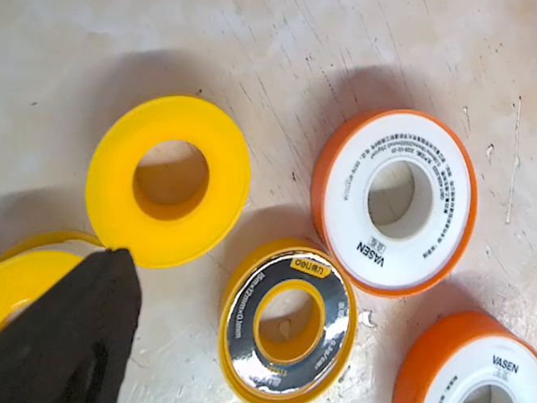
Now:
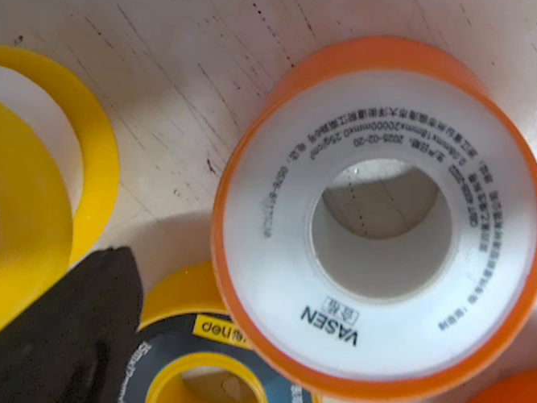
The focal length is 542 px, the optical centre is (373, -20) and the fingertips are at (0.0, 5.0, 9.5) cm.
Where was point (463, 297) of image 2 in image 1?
[435, 239]
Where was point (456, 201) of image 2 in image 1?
[435, 185]
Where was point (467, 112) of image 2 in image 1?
[443, 139]
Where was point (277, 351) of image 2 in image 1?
[344, 269]
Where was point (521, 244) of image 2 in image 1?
[462, 211]
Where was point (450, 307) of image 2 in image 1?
[428, 244]
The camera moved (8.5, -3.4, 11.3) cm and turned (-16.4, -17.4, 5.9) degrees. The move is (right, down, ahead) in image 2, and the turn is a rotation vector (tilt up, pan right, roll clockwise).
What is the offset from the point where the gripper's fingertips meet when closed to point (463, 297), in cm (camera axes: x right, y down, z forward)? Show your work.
Match in image 1: (435, 239)
Lens distortion: small
Without the rotation = (435, 239) rotated by (16.4, 17.4, -5.9) degrees = (619, 65)
Parallax in y = 65 − 297 = -232 px
Pixels from centre = 65 − (-20) = 85 px
Depth = (focal length × move down − pixels from centre × move ahead) / parallax = (542 × (-3.4) − 85 × 11.3) / (-232) = (-1842.8 − 960.5) / (-232) = -2803.3 / (-232) = 12.1 cm
Right of the camera ≈ 2.0 cm
Down from the camera ≈ 6.6 cm
From the fingertips = (right, down, depth) − fingertips = (2.0, 6.6, 12.1) − (0.0, 5.0, 9.5) = (2.0, 1.6, 2.6) cm
If I closed now, would that point be between the fingertips? no
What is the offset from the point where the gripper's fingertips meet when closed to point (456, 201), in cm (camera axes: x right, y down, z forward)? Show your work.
Match in image 1: (435, 185)
Lens distortion: small
Without the rotation = (435, 185) rotated by (16.4, 17.4, -5.9) degrees = (618, 14)
Parallax in y = 14 − 201 = -187 px
Pixels from centre = 14 − (-20) = 34 px
Depth = (focal length × move down − pixels from centre × move ahead) / parallax = (542 × (-3.4) − 34 × 11.3) / (-187) = (-1842.8 − 384.2) / (-187) = -2227 / (-187) = 11.9 cm
Right of the camera ≈ 1.8 cm
Down from the camera ≈ 4.6 cm
From the fingertips = (right, down, depth) − fingertips = (1.8, 4.6, 11.9) − (0.0, 5.0, 9.5) = (1.8, -0.4, 2.4) cm
If I closed now, would that point be between the fingertips? no
